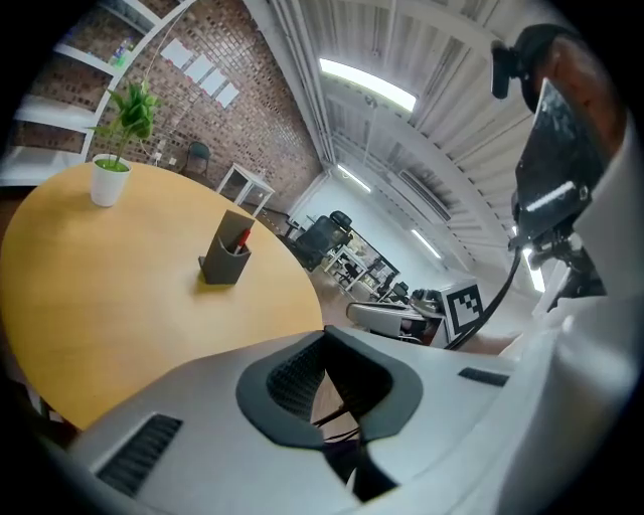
the point at (x=389, y=275) distance from lens (centimetres): 480
range the point at (x=378, y=281) to the point at (x=432, y=277) (centimetres): 184
depth at the point at (x=378, y=281) (centimetres): 503
